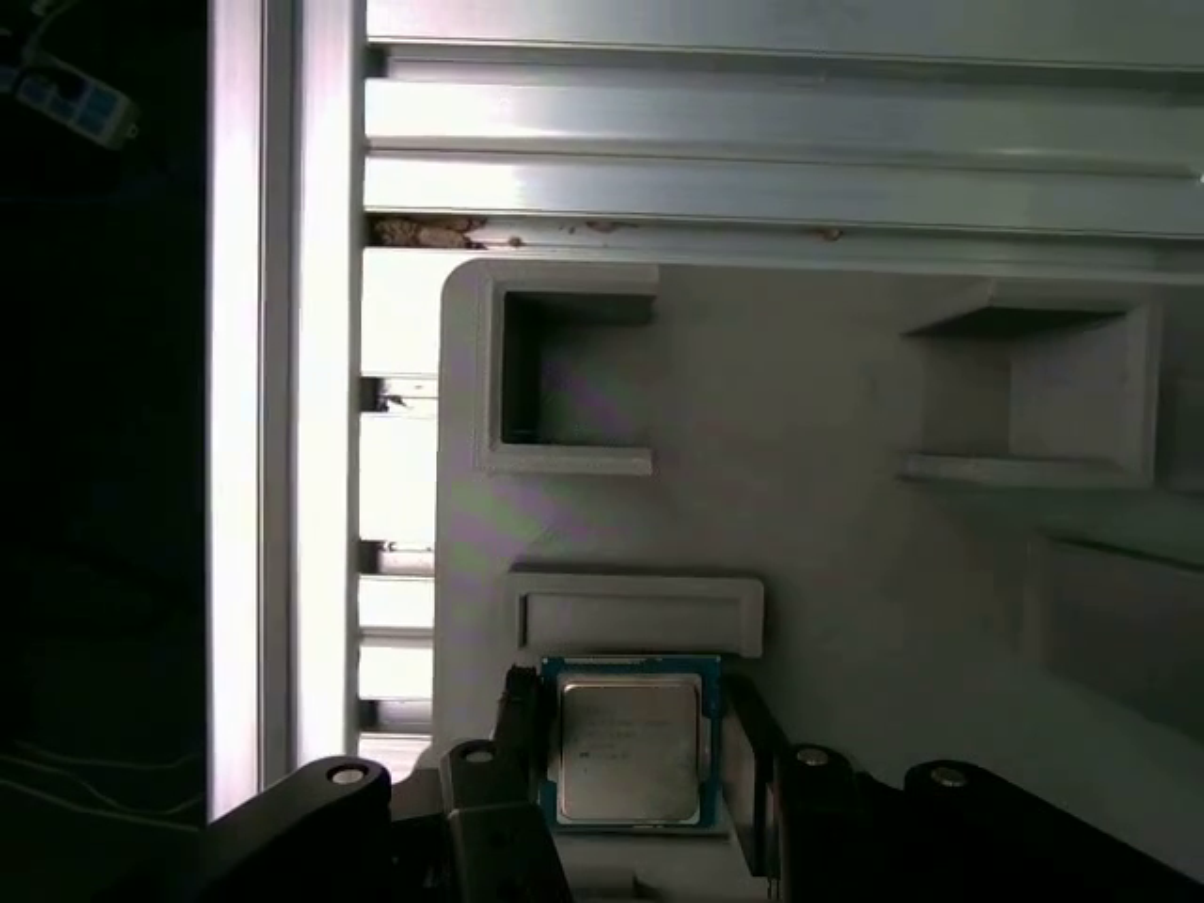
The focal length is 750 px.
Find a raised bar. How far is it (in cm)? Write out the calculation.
Position in the image: (638, 614)
Opposite edges: (516, 614), (764, 614)
Size in the image = 764 - 516 = 248 px
True size ≈ 5.5 cm
Distance = focal length * true size / size in the image = 750 * 5.5 / 248 = 16.6 cm
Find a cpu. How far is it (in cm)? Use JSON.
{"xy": [629, 747], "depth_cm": 15.4}
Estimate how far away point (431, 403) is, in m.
0.183
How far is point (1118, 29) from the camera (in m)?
0.178
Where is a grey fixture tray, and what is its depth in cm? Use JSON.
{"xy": [847, 546], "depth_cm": 17.7}
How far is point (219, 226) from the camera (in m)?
0.179
